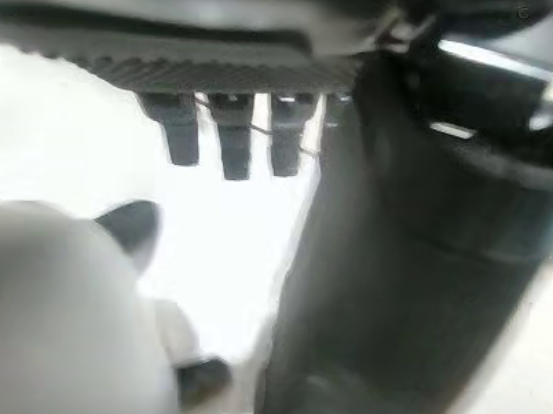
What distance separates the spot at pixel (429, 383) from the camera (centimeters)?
6.2 cm.
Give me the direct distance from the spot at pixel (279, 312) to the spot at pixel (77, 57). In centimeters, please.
5.6 cm.
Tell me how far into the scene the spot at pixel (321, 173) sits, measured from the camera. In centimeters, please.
6.5 cm.
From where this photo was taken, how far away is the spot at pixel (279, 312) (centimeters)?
8.0 cm.
